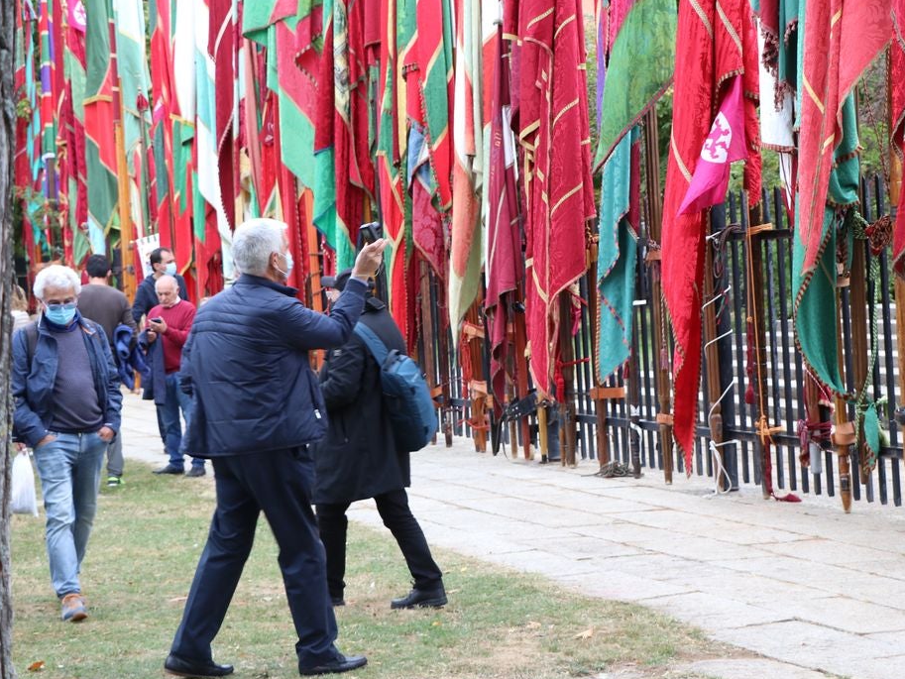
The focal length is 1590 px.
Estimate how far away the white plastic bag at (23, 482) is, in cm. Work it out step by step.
Edge pixels: (19, 449), (23, 514)
Real size ~ 33.5 cm
Size in the image = sqrt((23 - 19)**2 + (514 - 449)**2) = 65 px
Depth = focal length * real size / size in the image = 1590 * 33.5 / 65 = 819.5 cm
